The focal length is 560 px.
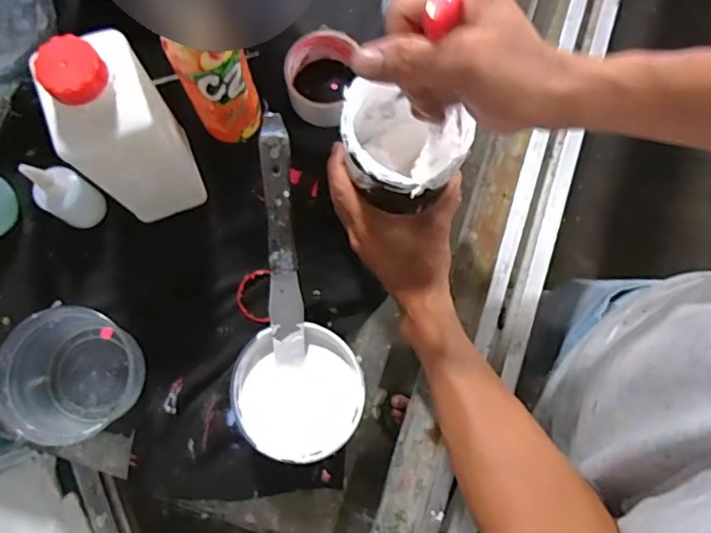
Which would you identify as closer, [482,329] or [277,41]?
[482,329]

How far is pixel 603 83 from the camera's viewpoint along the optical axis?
308mm

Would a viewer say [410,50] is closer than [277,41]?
Yes

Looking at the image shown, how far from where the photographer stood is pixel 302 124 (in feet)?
1.95

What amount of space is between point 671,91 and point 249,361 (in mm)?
374

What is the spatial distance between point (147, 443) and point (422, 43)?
0.43 meters

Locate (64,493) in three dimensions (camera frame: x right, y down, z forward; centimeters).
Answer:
(-31.8, 24.8, 61.4)

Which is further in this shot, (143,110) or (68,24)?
(68,24)

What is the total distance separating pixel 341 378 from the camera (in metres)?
0.50

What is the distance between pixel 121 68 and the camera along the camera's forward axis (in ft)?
1.31

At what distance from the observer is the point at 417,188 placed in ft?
1.37

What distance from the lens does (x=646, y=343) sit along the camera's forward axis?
39.9 cm

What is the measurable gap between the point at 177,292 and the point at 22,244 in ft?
0.52

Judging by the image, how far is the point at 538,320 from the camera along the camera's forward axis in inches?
29.49

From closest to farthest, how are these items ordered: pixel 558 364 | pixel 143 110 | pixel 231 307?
1. pixel 143 110
2. pixel 231 307
3. pixel 558 364

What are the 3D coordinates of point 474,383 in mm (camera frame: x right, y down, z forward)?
(91, 90, 429)

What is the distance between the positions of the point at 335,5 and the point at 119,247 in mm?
342

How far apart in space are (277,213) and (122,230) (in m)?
0.20

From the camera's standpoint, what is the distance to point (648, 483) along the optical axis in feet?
1.18

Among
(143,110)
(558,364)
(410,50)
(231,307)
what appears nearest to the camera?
(410,50)

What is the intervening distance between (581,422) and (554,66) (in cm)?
28.3

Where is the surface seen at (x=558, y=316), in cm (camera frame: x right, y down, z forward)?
(26.0, 6.4, 71.9)

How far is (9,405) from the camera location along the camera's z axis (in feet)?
1.52
